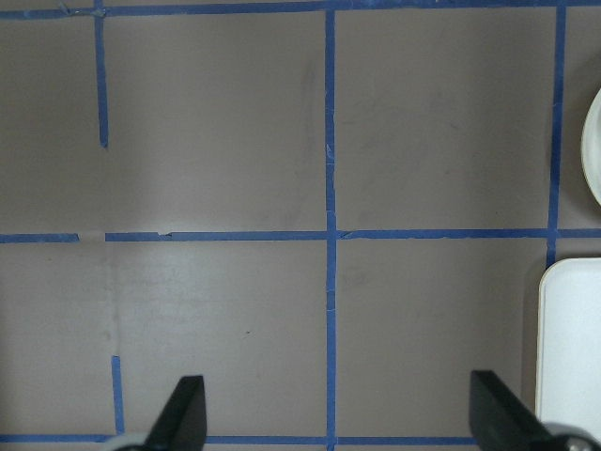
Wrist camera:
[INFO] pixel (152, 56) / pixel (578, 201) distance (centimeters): 48
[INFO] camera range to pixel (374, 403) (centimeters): 50
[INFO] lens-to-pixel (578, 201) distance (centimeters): 46
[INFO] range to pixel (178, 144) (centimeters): 47
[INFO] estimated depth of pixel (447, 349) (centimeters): 49
